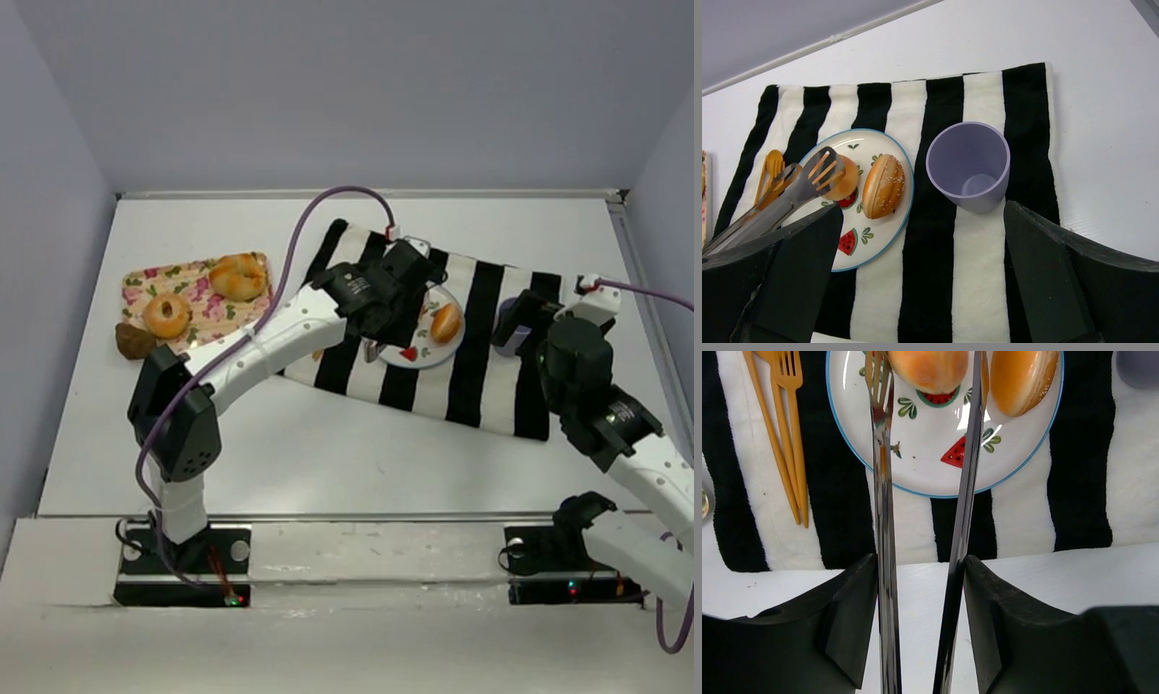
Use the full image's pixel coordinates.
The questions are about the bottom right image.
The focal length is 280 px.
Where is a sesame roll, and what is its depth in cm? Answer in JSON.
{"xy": [1022, 376], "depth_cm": 20.5}
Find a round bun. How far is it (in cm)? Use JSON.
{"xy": [927, 367], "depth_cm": 20.9}
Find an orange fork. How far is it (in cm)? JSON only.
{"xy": [791, 436], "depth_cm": 26.1}
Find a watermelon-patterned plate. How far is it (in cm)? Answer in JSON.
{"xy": [937, 490], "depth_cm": 27.1}
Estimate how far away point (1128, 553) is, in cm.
30.0
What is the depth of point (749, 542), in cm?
29.0
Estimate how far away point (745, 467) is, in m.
0.270
